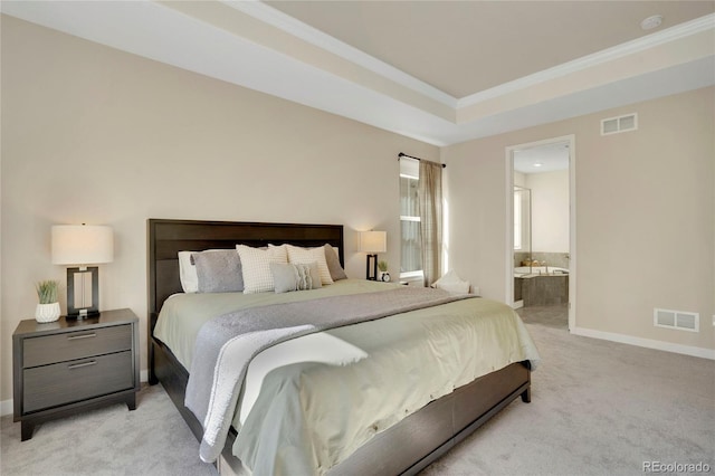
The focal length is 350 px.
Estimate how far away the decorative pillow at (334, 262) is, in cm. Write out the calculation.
Edges: (327, 244), (340, 280)
True size ≈ 40.0 cm
Size in the image = √((340 − 327)² + (280 − 244)²) = 38 px
Distance from the camera = focal length × true size / size in the image = 350 × 40.0 / 38 = 368.4 cm
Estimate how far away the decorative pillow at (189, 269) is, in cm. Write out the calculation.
Edges: (187, 251), (188, 293)
True size ≈ 35.0 cm
Size in the image = √((188 − 187)² + (293 − 251)²) = 42 px
Distance from the camera = focal length × true size / size in the image = 350 × 35.0 / 42 = 291.7 cm
